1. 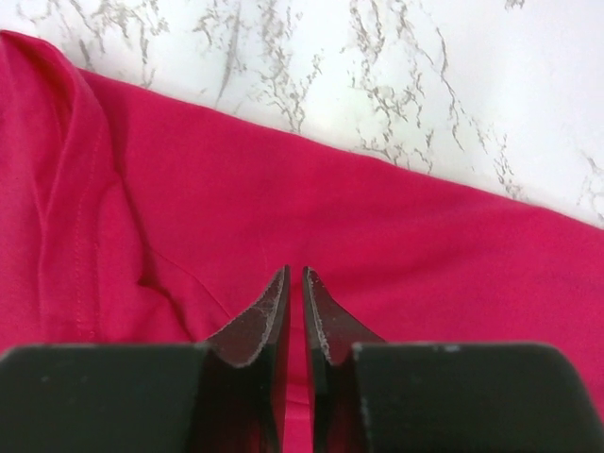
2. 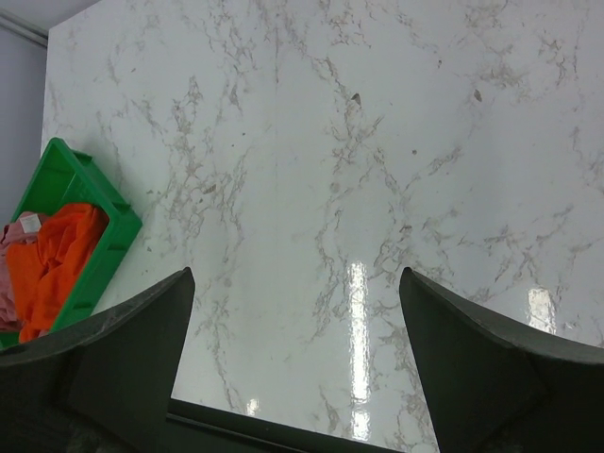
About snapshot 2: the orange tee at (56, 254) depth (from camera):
0.60 metres
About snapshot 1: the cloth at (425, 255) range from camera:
0.20 metres
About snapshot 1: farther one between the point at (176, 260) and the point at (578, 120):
the point at (578, 120)
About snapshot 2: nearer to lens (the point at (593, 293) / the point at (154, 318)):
the point at (154, 318)
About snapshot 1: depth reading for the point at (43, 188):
0.16 metres
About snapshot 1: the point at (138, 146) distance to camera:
0.18 metres
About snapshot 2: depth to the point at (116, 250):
0.58 metres
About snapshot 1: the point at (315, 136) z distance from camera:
0.20 metres
